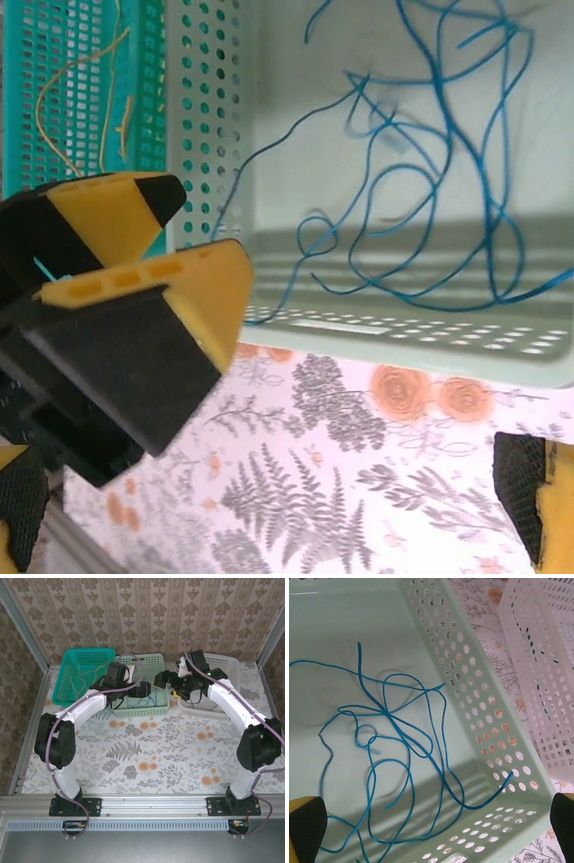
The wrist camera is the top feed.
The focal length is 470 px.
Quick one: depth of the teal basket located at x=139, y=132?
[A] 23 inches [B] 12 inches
[B] 12 inches
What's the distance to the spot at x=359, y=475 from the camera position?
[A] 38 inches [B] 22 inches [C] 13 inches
[C] 13 inches
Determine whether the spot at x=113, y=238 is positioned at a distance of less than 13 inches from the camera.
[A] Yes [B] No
[A] Yes
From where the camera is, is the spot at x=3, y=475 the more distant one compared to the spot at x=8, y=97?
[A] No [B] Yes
[A] No
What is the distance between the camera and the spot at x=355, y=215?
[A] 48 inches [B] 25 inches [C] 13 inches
[C] 13 inches
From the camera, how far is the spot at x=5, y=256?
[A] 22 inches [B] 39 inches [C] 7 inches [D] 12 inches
[C] 7 inches
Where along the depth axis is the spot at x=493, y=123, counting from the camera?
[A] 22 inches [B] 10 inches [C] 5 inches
[B] 10 inches
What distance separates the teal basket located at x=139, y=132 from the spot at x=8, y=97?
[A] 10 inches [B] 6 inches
[A] 10 inches
